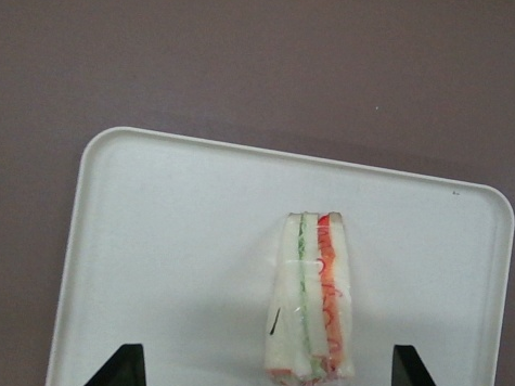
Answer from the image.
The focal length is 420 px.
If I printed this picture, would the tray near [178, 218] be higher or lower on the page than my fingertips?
higher
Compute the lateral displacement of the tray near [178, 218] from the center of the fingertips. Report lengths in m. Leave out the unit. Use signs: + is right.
-0.092
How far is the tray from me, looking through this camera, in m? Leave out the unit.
0.354
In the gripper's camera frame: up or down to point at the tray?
up
